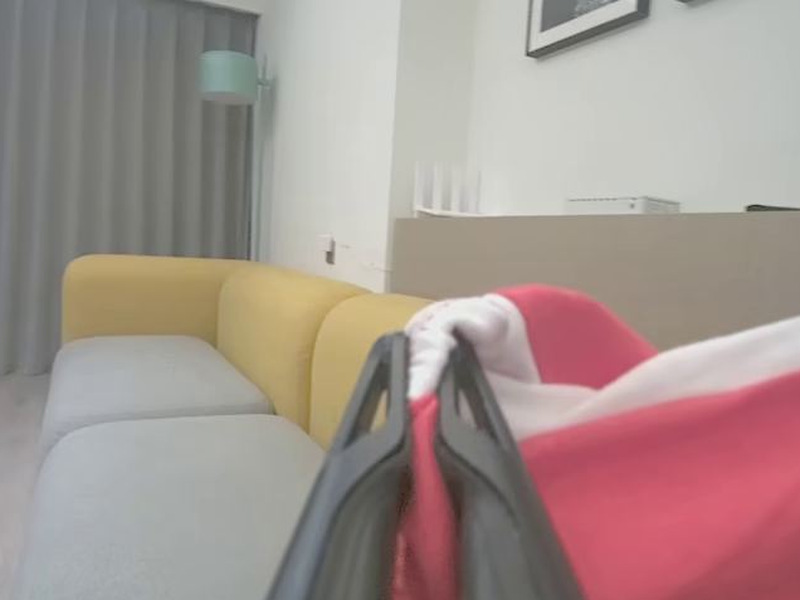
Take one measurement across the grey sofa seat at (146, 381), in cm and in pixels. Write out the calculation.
True size ≈ 58.1 cm
Edges: (49, 399), (232, 366)
Size in the image = √((232 - 49)² + (399 - 366)²) = 186 px
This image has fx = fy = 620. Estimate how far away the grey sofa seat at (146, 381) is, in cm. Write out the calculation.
Distance from the camera = focal length · true size / size in the image = 620 · 58.1 / 186 = 193.7 cm
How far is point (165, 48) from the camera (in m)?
3.388
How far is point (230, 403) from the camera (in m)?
1.683
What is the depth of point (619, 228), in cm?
107.9
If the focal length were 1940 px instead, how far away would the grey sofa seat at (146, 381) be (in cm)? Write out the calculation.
Distance from the camera = focal length · true size / size in the image = 1940 · 58.1 / 186 = 606.0 cm
